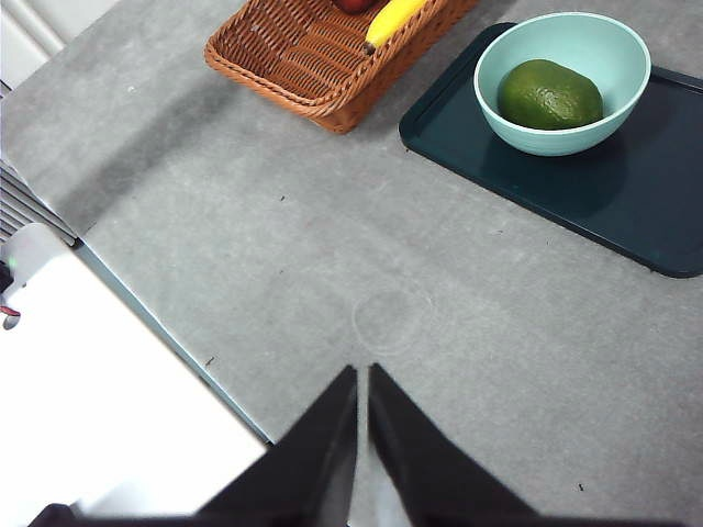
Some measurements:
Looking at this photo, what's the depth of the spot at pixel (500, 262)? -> 14.6in
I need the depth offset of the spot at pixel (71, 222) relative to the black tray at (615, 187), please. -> 6.3in
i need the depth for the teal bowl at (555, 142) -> 13.7in
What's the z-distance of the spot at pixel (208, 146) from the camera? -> 20.8in
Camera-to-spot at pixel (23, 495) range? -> 15.3in
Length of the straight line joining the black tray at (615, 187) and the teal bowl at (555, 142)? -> 2.5in
